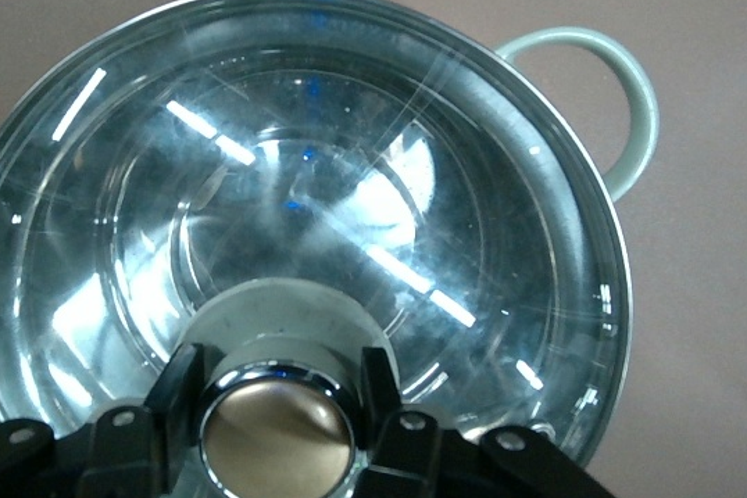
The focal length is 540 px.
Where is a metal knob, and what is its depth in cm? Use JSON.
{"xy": [277, 441], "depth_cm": 13.4}
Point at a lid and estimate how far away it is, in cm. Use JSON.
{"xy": [285, 186], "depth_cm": 25.5}
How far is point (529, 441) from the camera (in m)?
0.107
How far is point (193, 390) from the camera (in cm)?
14.7
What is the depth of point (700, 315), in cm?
32.8
